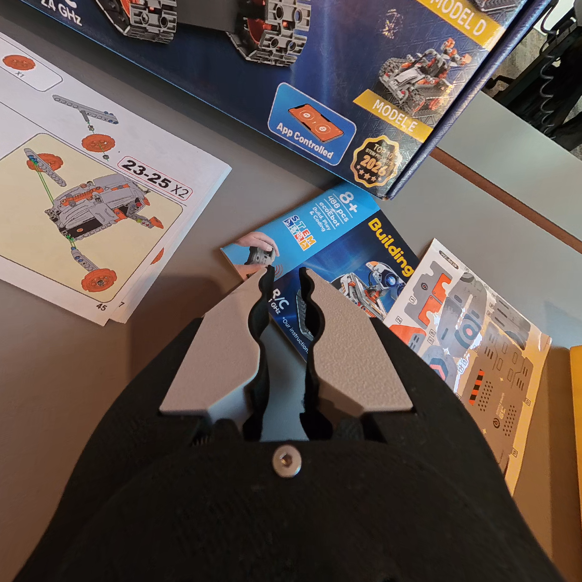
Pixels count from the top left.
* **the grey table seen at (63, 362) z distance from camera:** 11cm
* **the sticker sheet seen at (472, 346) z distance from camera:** 18cm
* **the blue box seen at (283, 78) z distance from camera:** 14cm
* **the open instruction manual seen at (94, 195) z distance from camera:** 14cm
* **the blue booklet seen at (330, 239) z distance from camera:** 17cm
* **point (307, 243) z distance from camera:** 17cm
